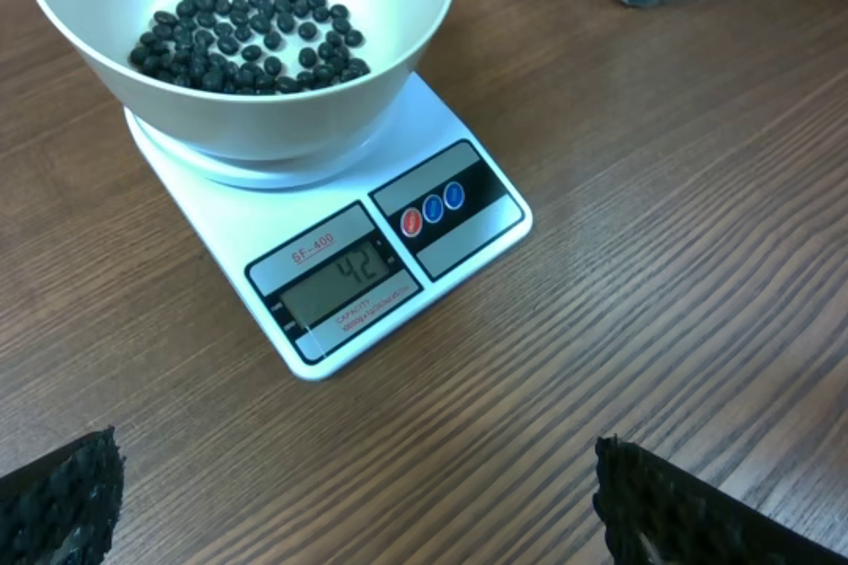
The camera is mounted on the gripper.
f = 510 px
1. how far is the white bowl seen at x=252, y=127 off the gripper line vertically in the hand cam
41 mm up relative to the gripper axis.
